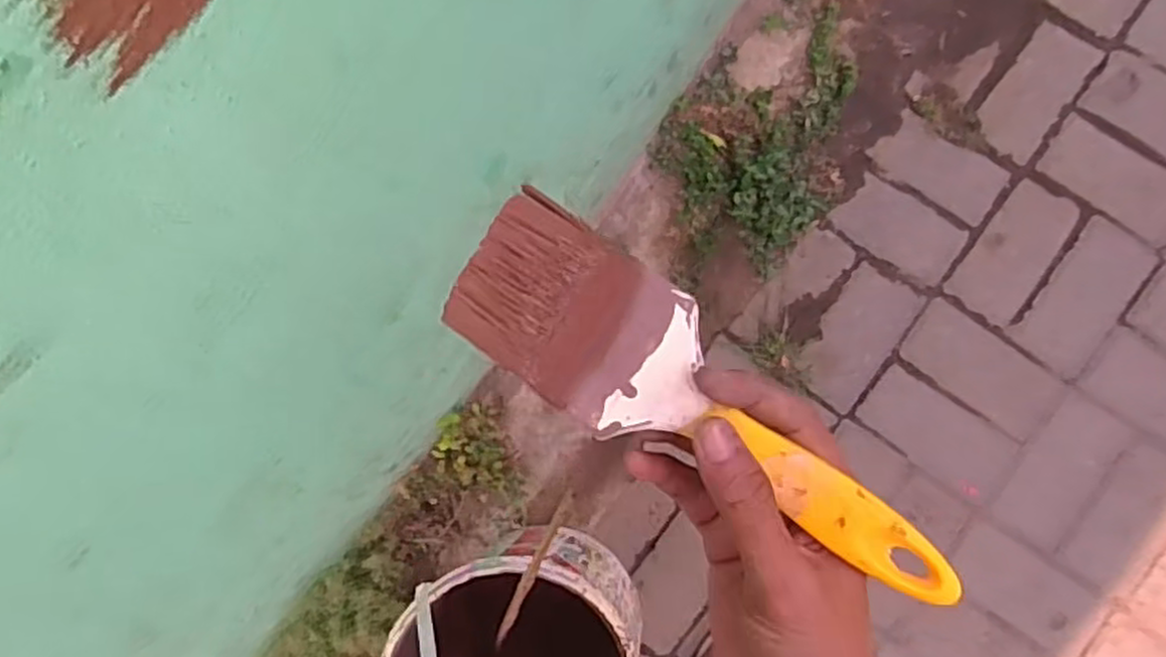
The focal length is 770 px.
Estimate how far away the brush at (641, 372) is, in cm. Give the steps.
Edges: (478, 247), (960, 593)
Actual span parallel to the image plane: about 21.5 cm
Span in the image = sqrt((960 - 478)^2 + (593 - 247)^2) = 593 px
Distance = focal length * actual span / span in the image = 770 * 21.5 / 593 = 27.9 cm
